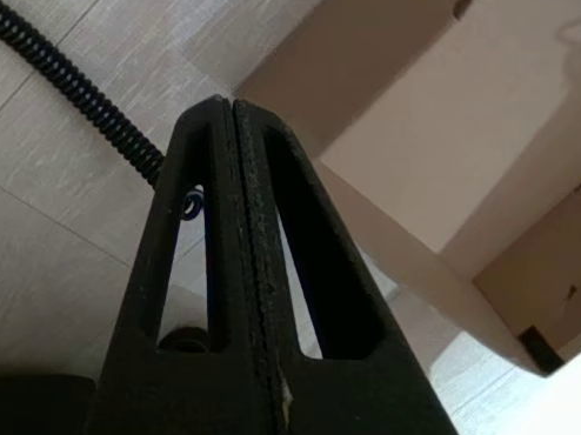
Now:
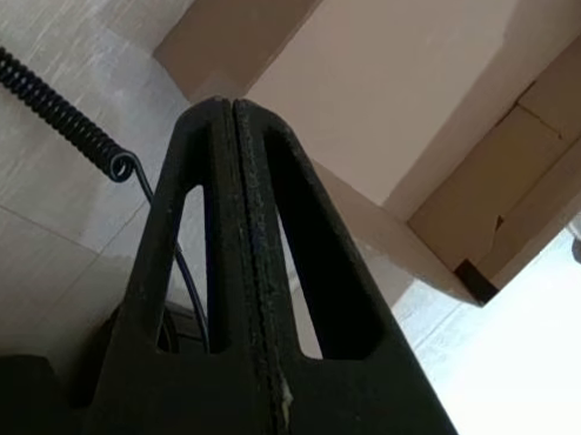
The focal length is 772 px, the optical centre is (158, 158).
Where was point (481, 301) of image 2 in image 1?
[545, 372]
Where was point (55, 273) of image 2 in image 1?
[110, 296]
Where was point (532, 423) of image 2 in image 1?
out of view
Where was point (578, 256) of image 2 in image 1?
out of view
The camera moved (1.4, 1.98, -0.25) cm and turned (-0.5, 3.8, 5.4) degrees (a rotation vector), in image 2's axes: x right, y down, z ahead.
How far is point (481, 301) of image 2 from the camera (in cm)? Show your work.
Same point in image 1: (545, 372)
Lens distortion: small
Corrected for the turn = (545, 372) rotated by (0.5, -3.8, -5.4) degrees = (499, 325)
Disparity in y = 325 − 301 = 24 px
Pixels from centre = 325 − 158 = 167 px
Depth = (focal length × move down − pixels from centre × move ahead) ÷ disparity = (772 × 1.98 − 167 × (-0.25)) ÷ 24 = (1528.56 − (-41.75)) ÷ 24 = 1570.31 ÷ 24 = 65.4 cm
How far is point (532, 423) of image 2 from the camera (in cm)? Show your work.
Same point in image 1: out of view, so can't triangulate
Estimated depth ≈ 101.4 cm
